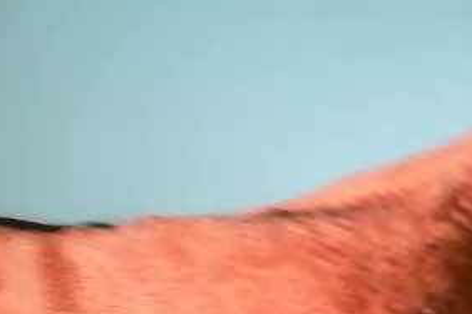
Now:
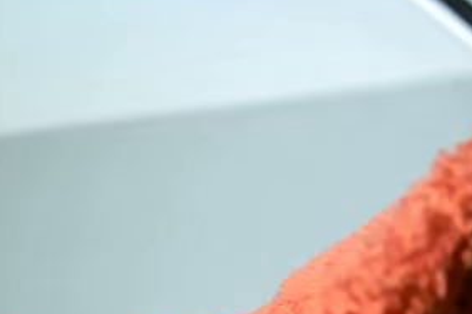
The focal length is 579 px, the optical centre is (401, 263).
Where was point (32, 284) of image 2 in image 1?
[110, 36]
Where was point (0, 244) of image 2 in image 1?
[70, 12]
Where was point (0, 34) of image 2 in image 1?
out of view
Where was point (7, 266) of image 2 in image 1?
[83, 30]
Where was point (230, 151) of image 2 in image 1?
out of view
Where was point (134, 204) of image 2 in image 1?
out of view
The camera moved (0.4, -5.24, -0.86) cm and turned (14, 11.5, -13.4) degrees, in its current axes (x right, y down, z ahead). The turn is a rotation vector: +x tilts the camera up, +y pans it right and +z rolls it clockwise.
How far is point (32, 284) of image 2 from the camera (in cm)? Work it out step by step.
In image 1: (110, 36)
Lens distortion: small
Corrected for the turn = (110, 36) rotated by (-14, -11.5, 13.4) degrees = (29, 95)
Disparity in y = 95 - 284 = -189 px
Pixels from centre = 95 - 263 = -168 px
Depth = (focal length * move down - pixels from centre * move ahead) / disparity = (579 * (-5.24) - (-168) * (-0.86)) / (-189) = (-3033.96 - 144.48) / (-189) = -3178.44 / (-189) = 16.8 cm
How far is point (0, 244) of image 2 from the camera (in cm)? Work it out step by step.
In image 1: (70, 12)
Lens distortion: small
Corrected for the turn = (70, 12) rotated by (-14, -11.5, 13.4) degrees = (-6, 61)
Disparity in y = 61 - 244 = -183 px
Pixels from centre = 61 - 263 = -202 px
Depth = (focal length * move down - pixels from centre * move ahead) / disparity = (579 * (-5.24) - (-202) * (-0.86)) / (-183) = (-3033.96 - 173.72) / (-183) = -3207.68 / (-183) = 17.5 cm
